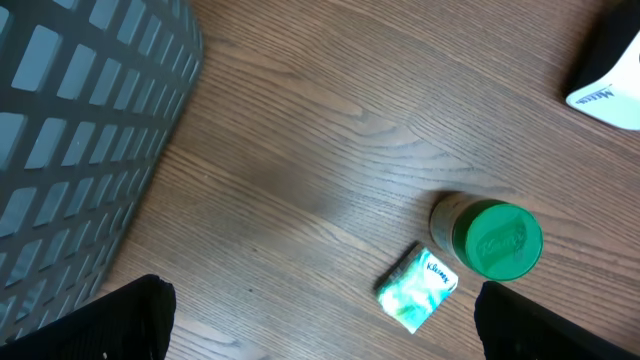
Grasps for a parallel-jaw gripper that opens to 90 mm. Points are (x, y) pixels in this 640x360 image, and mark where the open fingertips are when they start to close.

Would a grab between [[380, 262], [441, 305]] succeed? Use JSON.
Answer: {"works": true}

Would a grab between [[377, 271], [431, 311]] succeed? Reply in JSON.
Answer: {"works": true}

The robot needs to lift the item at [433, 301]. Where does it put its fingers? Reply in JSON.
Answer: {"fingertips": [[380, 257], [443, 307]]}

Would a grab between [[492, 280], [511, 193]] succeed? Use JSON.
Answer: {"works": true}

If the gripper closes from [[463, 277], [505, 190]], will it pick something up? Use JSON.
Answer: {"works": true}

